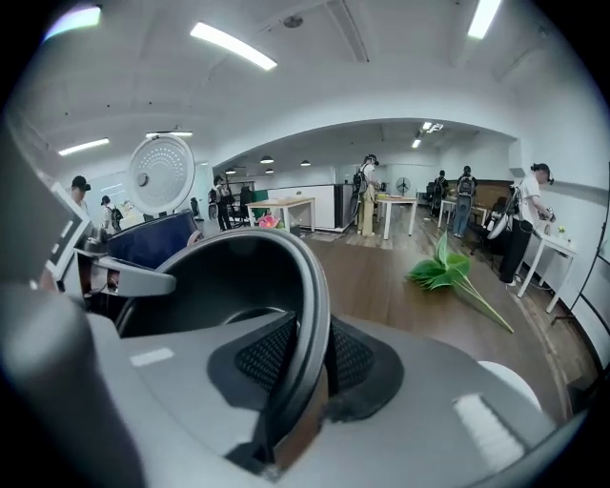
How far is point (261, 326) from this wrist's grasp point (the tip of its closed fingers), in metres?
0.037

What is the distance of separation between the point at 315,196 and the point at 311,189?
18.8 centimetres

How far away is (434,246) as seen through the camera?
203.9cm

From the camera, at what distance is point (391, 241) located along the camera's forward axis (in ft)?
7.725

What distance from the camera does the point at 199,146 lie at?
3764mm

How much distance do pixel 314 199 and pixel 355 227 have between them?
1.155 meters

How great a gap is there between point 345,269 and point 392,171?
19.427 feet

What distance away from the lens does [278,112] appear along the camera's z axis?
252.8cm

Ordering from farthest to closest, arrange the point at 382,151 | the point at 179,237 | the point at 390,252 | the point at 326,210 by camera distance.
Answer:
the point at 382,151 > the point at 326,210 > the point at 390,252 > the point at 179,237

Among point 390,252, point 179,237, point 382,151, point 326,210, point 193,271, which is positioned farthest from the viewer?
point 382,151

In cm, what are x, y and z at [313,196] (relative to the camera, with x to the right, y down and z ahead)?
(10.9, -95.0, 289.4)

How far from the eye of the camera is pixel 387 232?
2.421 metres

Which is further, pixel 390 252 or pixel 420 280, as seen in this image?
pixel 390 252

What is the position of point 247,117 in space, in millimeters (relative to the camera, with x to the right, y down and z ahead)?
(-1589, -3288, 2909)

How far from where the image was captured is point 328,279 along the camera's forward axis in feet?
1.206

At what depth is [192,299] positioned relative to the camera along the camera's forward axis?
14.1 cm

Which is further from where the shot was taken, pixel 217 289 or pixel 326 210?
pixel 326 210

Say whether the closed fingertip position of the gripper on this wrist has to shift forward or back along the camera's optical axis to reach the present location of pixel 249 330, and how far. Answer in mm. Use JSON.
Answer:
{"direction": "back", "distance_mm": 34}

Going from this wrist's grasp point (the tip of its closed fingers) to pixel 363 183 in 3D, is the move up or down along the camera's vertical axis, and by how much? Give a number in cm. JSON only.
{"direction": "up", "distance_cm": 109.2}

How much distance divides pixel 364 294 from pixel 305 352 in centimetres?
26.9

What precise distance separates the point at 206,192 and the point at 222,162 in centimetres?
147.5

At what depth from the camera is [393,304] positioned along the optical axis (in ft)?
0.864

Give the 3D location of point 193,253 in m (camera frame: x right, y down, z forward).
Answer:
(-0.134, 0.012, 0.142)

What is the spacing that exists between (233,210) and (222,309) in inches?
162.51

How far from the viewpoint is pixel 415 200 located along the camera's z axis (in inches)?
91.97

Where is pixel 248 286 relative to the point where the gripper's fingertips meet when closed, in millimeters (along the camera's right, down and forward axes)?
(-62, -2, 50)

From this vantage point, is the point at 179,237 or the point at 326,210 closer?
the point at 179,237
